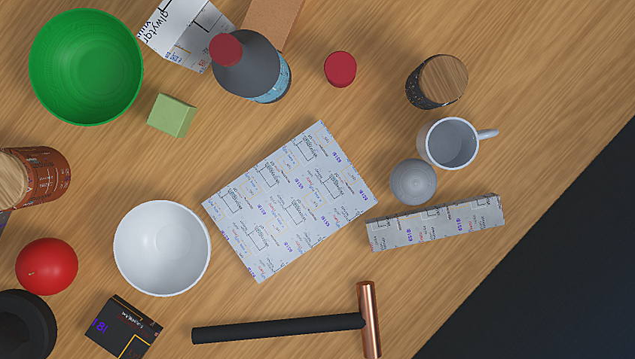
Prompt: Measure pixel x=232, y=176 to the bowl at x=162, y=247, straight line.
Response: 5.9 inches

Prompt: What's the as-the-crow-flies distance from the hammer at x=306, y=325 to the bottle at x=249, y=66?
Response: 16.2 inches

Prompt: Could you tell me how far apart pixel x=166, y=119 and pixel x=584, y=44 really are?
Response: 23.6 inches

Prompt: Depth estimate for the hammer at x=306, y=325, please.
Response: 34.3 inches

Prompt: What is the Euclidean distance between pixel x=166, y=67 and pixel x=200, y=66?
Response: 2.7 inches

Prompt: Please report the distance between the lens and the bowl at x=162, y=247.
Response: 35.2 inches

Prompt: Please report the distance between the lens and the bottle at x=249, y=66.
Response: 25.0 inches

Prompt: Say the depth of pixel x=166, y=67.
Response: 34.5 inches

